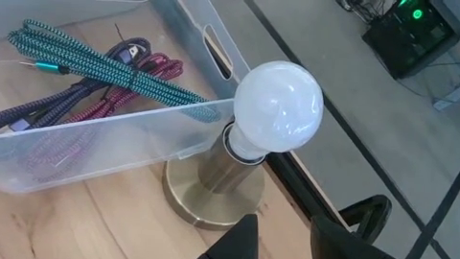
To reach the white bin at (x=151, y=134), which vertical direction in the picture must the white bulb lamp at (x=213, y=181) travel?
[A] down
[B] up
B
Given a 84 mm finger opening, is the light bulb narrow enough?
[A] Yes
[B] No
A
To bring the light bulb over to the white bulb lamp, does the robot need to move it down or up in the image?
[A] down
[B] up
A
For the light bulb to end up at the white bin at (x=151, y=134), does it shift right or left?
[A] right
[B] left
B
